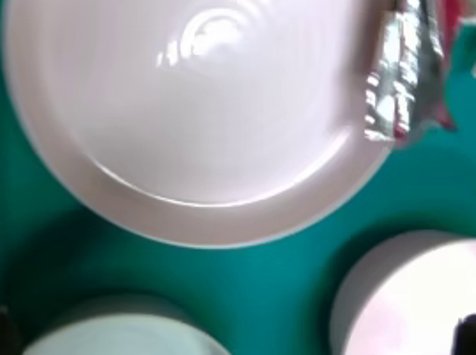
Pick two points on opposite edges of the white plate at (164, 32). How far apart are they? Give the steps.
True span: about 16.3 cm
Endpoints: (6, 29), (365, 38)
Span in pixels = sqrt((365 - 6)^2 + (38 - 29)^2) = 359 px
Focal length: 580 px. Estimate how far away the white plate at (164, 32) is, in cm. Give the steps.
Depth = focal length * true span / span in pixels = 580 * 16.3 / 359 = 26.3 cm
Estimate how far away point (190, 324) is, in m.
0.253
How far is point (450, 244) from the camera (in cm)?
26.6
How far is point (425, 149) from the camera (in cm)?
30.3
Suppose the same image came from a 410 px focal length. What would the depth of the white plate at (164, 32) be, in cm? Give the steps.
Depth = focal length * true span / span in pixels = 410 * 16.3 / 359 = 18.6 cm
